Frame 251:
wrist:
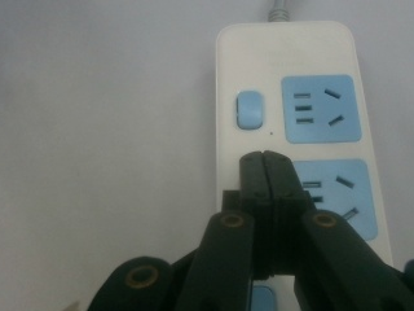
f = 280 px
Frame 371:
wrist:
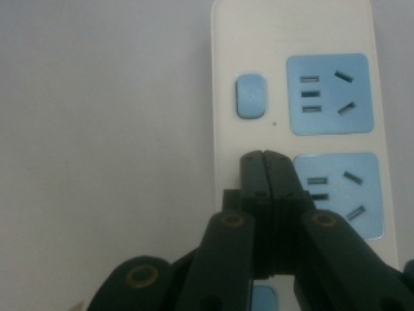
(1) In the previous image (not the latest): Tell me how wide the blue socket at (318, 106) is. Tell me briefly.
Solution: That'd be about 3.4cm.
